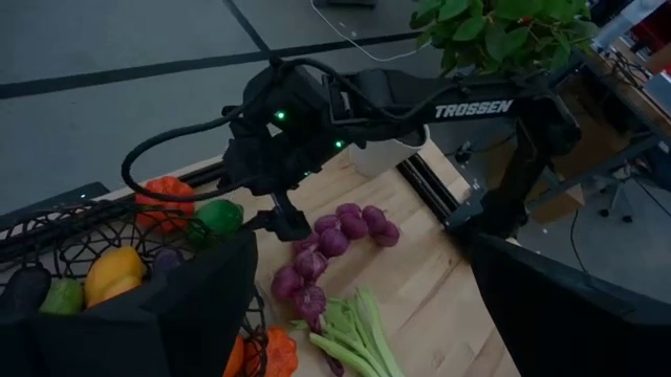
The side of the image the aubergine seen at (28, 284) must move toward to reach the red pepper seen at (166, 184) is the right.
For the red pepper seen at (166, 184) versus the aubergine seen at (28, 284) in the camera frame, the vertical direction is up.
